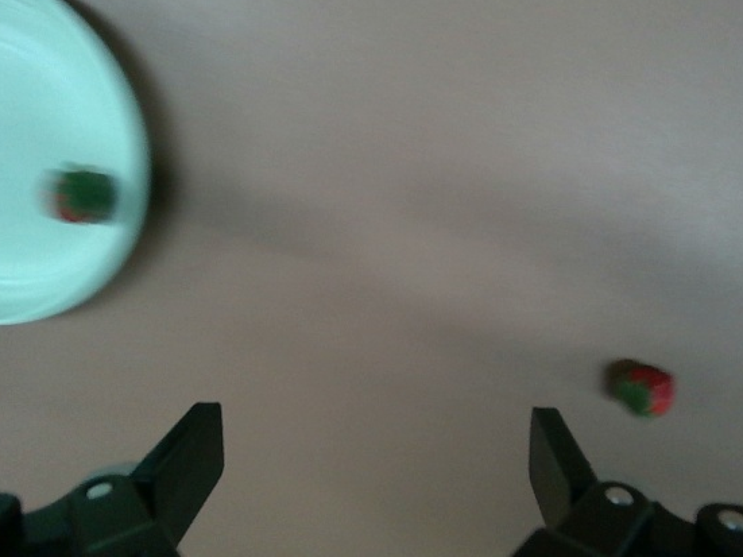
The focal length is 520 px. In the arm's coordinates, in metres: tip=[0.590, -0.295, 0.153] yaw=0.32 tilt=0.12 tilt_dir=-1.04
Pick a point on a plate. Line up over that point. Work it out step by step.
Plate: at (57, 108)
Going straight down, the gripper lands at: (386, 288)
Error right in the image: about -0.179 m
Error up in the image: about 0.109 m
Image right, in the arm's axes = (cos(yaw), sin(yaw)) = (cos(0.32), sin(0.32)) = (0.949, 0.315)
Image up, in the arm's axes = (-sin(yaw), cos(yaw)) = (-0.315, 0.949)
Move = error right * image right + error up * image up = -0.179 * (0.949, 0.315) + 0.109 * (-0.315, 0.949) = (-0.204, 0.047) m
New position = tip + move = (0.590, -0.295) + (-0.204, 0.047) = (0.386, -0.248) m
Distance to move = sqrt((-0.204)^2 + 0.047^2) = 0.209 m
Lined up to begin with (within 0.02 m)? 0.209 >= 0.02, so no
